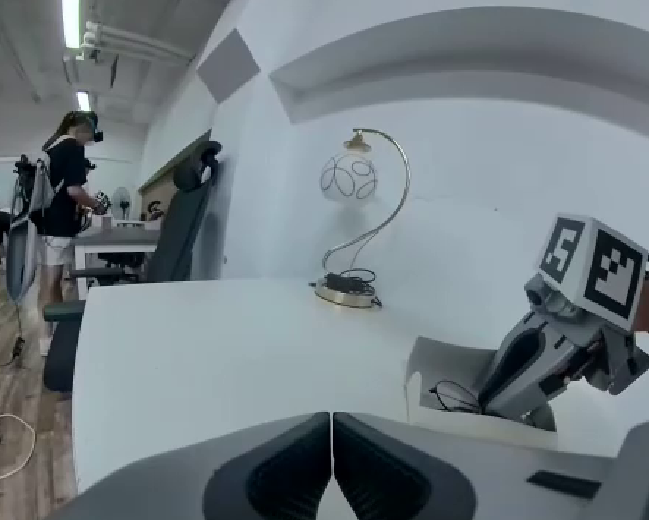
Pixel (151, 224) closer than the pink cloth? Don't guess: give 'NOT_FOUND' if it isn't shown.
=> NOT_FOUND
